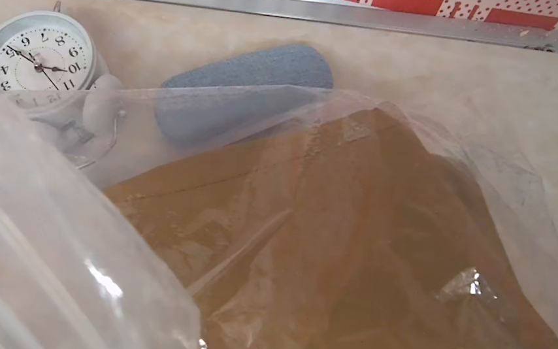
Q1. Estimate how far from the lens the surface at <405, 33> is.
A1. 53.0 centimetres

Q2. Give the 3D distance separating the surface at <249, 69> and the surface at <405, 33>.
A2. 18.4 centimetres

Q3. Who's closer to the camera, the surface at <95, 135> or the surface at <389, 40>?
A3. the surface at <95, 135>

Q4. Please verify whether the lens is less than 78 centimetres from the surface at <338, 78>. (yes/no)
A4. yes

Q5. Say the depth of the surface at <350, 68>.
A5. 48.2 centimetres

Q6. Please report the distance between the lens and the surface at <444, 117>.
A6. 47.7 centimetres

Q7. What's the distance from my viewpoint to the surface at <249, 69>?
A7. 45.1 centimetres

